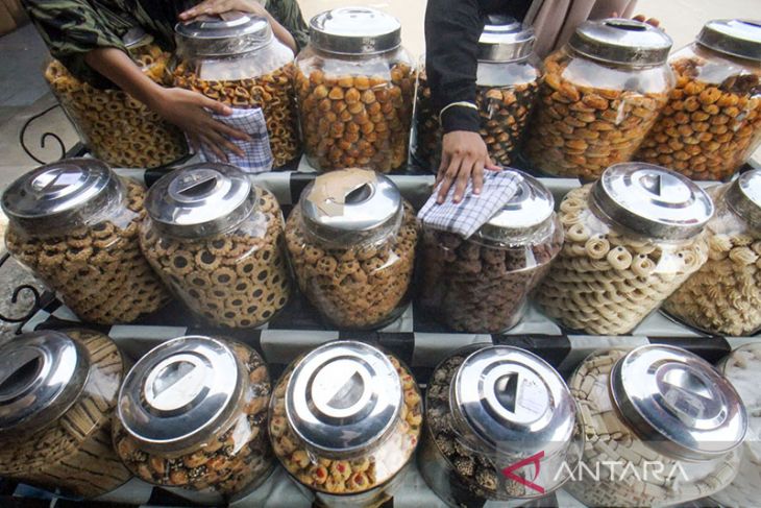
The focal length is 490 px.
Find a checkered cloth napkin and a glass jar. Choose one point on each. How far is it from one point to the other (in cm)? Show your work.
Checkered cloth napkin: pixel (470, 204), depth ≈ 65.6 cm
Glass jar: pixel (624, 248), depth ≈ 66.6 cm
Offset in the image plane ≈ 22.0 cm
Depth offset = 66.6 − 65.6 = 1.0 cm
Distance = √(offset in the image plane² + depth offset²) = √(22.0² + 1.0²) = 22.0 cm
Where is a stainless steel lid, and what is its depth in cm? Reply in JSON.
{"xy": [678, 403], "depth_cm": 58.6}
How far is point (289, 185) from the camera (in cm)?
84.8
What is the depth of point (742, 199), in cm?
70.6
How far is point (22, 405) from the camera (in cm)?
58.3
